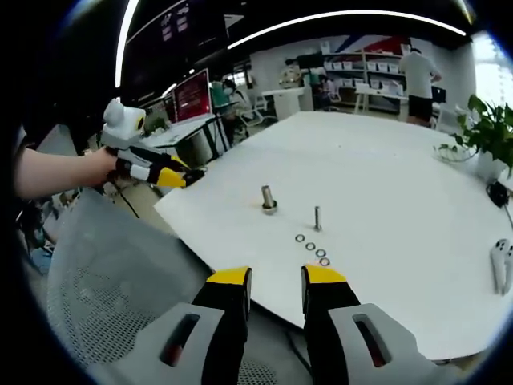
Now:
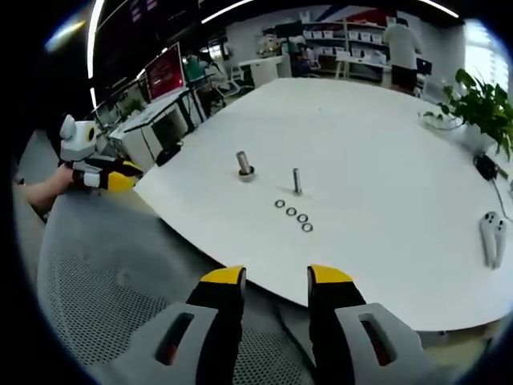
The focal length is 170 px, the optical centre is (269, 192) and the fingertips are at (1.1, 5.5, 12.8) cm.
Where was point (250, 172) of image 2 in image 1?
[273, 206]
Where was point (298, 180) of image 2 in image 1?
[319, 217]
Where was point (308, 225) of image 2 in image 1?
[326, 260]
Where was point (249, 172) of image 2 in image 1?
[272, 205]
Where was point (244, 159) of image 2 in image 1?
[268, 193]
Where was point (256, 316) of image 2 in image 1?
[268, 341]
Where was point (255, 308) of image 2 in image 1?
[267, 334]
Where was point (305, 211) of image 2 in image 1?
[324, 246]
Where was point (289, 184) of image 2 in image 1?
[310, 220]
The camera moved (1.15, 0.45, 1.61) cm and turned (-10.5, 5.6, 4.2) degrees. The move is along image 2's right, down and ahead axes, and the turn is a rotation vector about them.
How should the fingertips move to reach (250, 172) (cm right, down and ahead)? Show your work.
In image 1: (273, 206)
Lens distortion: small
Without the rotation = (273, 206) rotated by (10.5, -5.6, -4.2) degrees = (256, 175)
Shift in x = 256 − 250 = 6 px, too small to triangulate
Estimated depth ≈ 36.7 cm
Right of the camera = (x − centre x) × depth / focal length = (250 − 269) × 36.7 / 170 = -4.1 cm
Down from the camera = (y − centre y) × depth / focal length = (172 − 192) × 36.7 / 170 = -4.3 cm
Offset = (right, down, depth) − fingertips = (-4.1, -4.3, 36.7) − (1.1, 5.5, 12.8) = (-5.2, -9.8, 23.9) cm
Between the fingers? no
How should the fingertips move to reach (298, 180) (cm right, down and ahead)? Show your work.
In image 1: (319, 217)
Lens distortion: small
Without the rotation = (319, 217) rotated by (10.5, -5.6, -4.2) degrees = (302, 182)
Shift in x = 302 − 298 = 4 px, too small to triangulate
Estimated depth ≈ 29.8 cm
Right of the camera ≈ 5.2 cm
Down from the camera ≈ -2.0 cm
Offset = (right, down, depth) − fingertips = (5.2, -2.0, 29.8) − (1.1, 5.5, 12.8) = (4.1, -7.5, 17.0) cm
Between the fingers? no
